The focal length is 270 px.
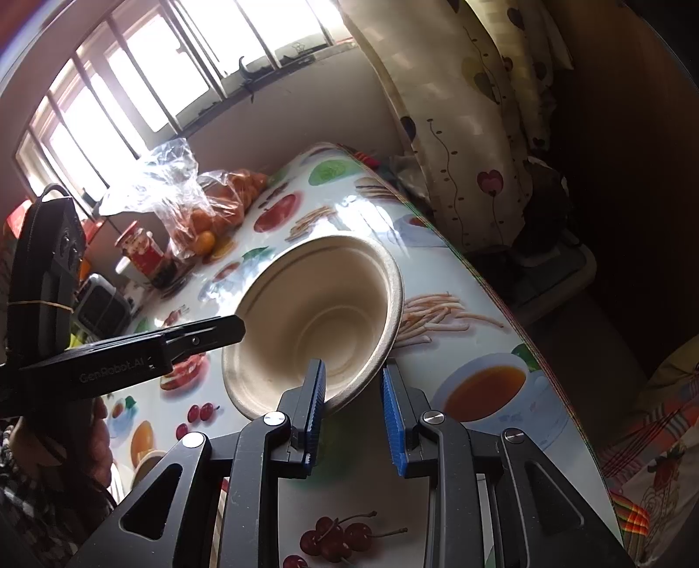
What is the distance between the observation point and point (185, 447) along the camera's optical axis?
0.195 ft

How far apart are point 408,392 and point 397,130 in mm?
661

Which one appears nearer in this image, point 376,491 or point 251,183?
point 376,491

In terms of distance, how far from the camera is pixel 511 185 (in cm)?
32.5

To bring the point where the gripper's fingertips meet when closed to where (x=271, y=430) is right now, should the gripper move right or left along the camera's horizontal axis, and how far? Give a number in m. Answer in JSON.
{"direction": "left", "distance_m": 0.024}

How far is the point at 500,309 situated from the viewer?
160mm

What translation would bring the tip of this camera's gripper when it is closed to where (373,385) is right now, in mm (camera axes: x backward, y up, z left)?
(-34, -19, -14)

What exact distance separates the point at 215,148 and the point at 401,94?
1.456 ft

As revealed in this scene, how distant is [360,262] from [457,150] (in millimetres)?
294

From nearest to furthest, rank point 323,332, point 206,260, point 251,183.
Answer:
1. point 323,332
2. point 206,260
3. point 251,183

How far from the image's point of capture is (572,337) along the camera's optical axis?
17.63 inches

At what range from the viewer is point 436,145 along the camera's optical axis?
34.4cm

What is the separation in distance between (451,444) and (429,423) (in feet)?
0.038

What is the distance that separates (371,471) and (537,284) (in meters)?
0.551

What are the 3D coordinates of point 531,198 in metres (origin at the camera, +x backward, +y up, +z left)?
(-0.405, 0.190, -0.352)

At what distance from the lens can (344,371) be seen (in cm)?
17.3

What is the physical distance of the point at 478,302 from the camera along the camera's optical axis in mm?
166

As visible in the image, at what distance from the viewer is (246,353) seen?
179 mm

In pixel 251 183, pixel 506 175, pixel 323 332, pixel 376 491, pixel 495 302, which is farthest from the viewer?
pixel 251 183

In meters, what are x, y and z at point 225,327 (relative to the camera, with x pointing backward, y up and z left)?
(-0.155, -0.019, 0.077)

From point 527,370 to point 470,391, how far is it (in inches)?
1.47

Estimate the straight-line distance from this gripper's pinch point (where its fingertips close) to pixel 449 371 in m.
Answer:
0.060

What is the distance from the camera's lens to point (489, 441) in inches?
2.72

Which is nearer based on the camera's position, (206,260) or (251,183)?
(206,260)

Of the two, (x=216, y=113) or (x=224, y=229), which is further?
(x=216, y=113)

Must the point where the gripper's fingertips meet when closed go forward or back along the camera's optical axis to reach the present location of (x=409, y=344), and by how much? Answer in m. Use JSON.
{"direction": "forward", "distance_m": 0.039}

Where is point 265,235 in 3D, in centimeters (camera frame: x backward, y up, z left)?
(-36.1, 8.7, 11.7)
